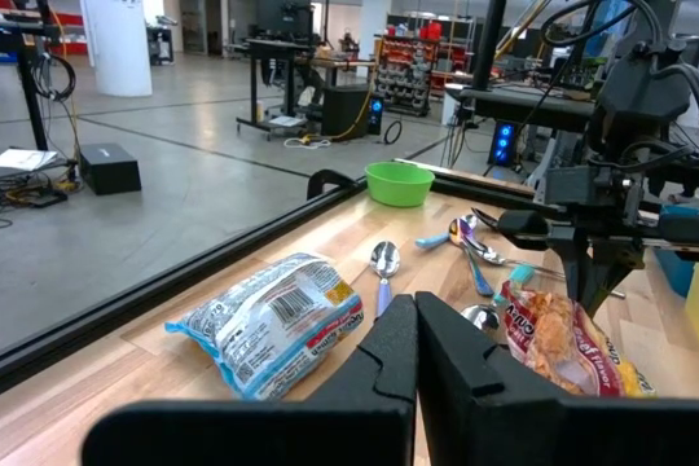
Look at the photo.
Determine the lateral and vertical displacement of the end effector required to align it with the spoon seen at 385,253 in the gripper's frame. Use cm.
0.3 to the right, 13.5 down
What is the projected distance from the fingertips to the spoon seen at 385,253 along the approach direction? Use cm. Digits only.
37.1
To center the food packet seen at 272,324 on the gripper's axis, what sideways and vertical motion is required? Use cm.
8.3 to the left, 10.6 down
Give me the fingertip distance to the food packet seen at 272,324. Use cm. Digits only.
21.2
